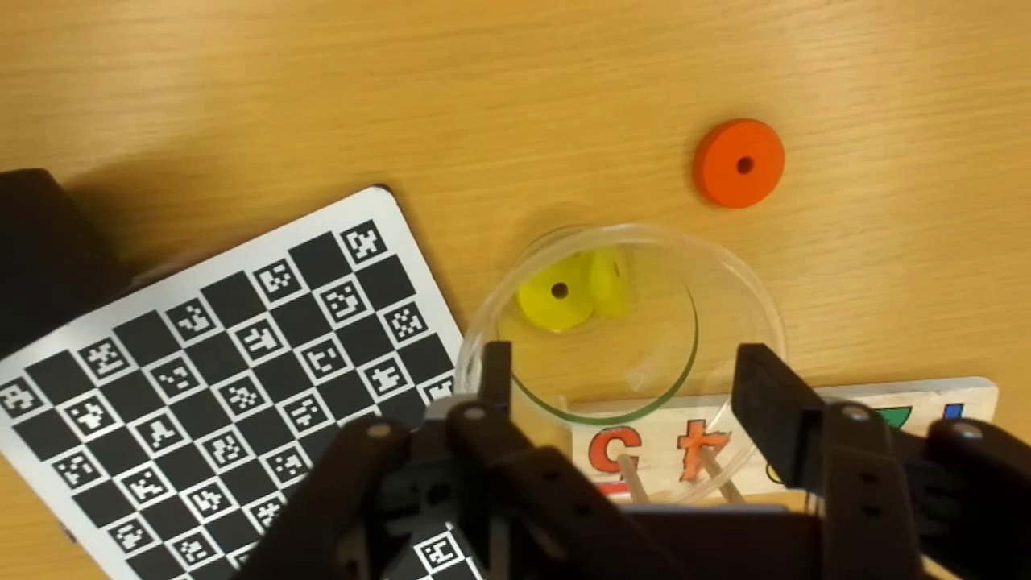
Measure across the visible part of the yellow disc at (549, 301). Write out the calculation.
Real size ≈ 3.0 cm
Opposite edges: (525, 314), (586, 283)
Apparent size = sqrt((586 - 525)^2 + (314 - 283)^2) = 68 px
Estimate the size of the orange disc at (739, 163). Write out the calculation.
Real size ≈ 3.8 cm
Opposite edges: (693, 163), (784, 163)
Apparent size = 784 - 693 = 91 px
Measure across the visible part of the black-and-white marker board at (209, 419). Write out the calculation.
Real size ≈ 20.2 cm
Opposite edges: (45, 500), (445, 305)
Apparent size = sqrt((445 - 45)^2 + (500 - 305)^2) = 445 px
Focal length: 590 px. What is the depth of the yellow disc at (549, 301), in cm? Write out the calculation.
Distance from the camera = focal length * real size / apparent size = 590 * 3.0 / 68 = 26.0 cm
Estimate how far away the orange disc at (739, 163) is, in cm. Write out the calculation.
Distance from the camera = focal length * real size / apparent size = 590 * 3.8 / 91 = 24.6 cm
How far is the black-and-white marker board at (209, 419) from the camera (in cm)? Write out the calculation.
Distance from the camera = focal length * real size / apparent size = 590 * 20.2 / 445 = 26.8 cm
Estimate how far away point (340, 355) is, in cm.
26.4
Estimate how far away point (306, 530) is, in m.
0.09
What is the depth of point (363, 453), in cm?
10.6
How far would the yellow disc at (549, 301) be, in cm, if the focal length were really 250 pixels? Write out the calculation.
Distance from the camera = focal length * real size / apparent size = 250 * 3.0 / 68 = 11.0 cm
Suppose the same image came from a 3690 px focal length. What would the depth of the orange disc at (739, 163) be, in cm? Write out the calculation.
Distance from the camera = focal length * real size / apparent size = 3690 * 3.8 / 91 = 154.1 cm
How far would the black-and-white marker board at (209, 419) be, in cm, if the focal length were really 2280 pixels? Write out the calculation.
Distance from the camera = focal length * real size / apparent size = 2280 * 20.2 / 445 = 103.5 cm
